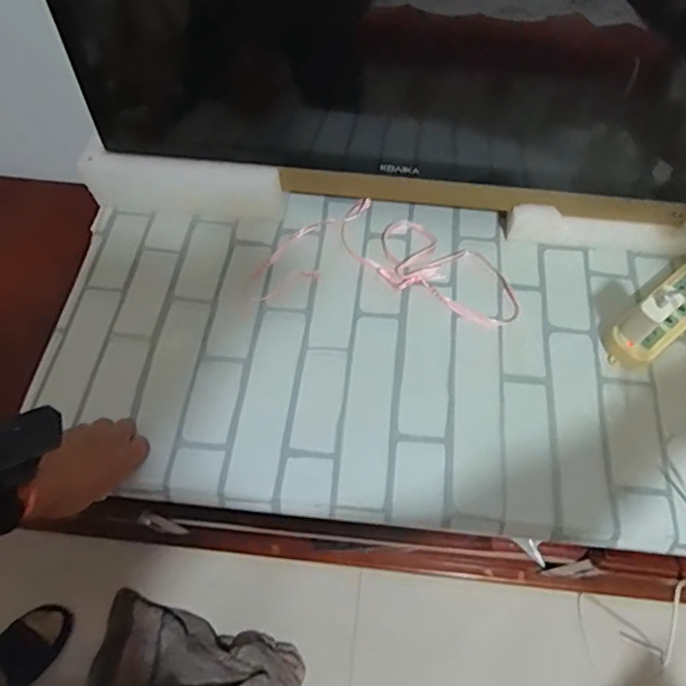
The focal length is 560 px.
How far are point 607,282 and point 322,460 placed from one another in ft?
1.296

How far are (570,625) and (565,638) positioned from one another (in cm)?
2.4

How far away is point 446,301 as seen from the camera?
2.172ft

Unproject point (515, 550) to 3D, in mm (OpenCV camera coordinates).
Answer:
(229, 267, 757)

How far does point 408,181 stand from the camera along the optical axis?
0.688m

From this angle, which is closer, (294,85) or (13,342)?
(13,342)

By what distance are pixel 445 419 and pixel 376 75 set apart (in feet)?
5.897

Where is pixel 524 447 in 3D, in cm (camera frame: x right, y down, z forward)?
(19.1, 10.6, 58.9)

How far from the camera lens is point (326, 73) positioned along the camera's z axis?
5.980ft

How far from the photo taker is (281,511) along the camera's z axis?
1.923 feet

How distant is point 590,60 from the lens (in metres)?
1.862

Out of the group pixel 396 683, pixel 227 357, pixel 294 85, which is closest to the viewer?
pixel 227 357

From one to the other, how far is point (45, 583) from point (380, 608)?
0.599 meters

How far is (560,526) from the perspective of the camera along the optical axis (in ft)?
1.820

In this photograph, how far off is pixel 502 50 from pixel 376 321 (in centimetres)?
195.8

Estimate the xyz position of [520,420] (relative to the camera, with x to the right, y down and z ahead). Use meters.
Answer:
(0.191, 0.080, 0.601)

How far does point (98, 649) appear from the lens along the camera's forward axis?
1.065 meters

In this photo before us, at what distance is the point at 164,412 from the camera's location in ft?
2.021

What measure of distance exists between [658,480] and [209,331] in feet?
1.644

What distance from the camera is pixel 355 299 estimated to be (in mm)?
664

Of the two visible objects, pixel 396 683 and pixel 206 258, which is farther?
pixel 396 683

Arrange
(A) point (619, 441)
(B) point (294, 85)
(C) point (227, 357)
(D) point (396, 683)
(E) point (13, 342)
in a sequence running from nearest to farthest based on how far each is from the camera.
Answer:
(A) point (619, 441)
(C) point (227, 357)
(E) point (13, 342)
(D) point (396, 683)
(B) point (294, 85)

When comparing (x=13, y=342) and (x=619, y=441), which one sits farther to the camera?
(x=13, y=342)
